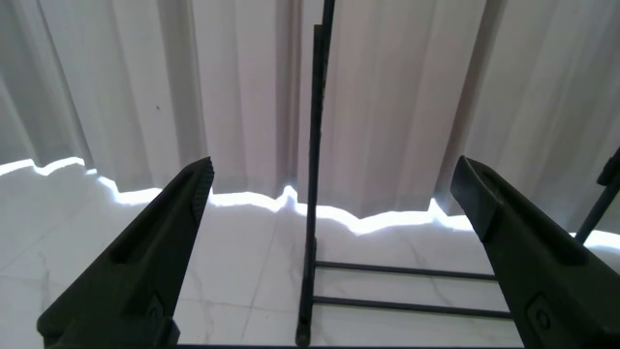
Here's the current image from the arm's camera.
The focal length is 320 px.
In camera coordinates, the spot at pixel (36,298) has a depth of 88.9 cm.
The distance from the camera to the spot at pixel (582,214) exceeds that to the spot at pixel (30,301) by 27.7 cm.
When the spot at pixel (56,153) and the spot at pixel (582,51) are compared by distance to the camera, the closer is the spot at pixel (582,51).
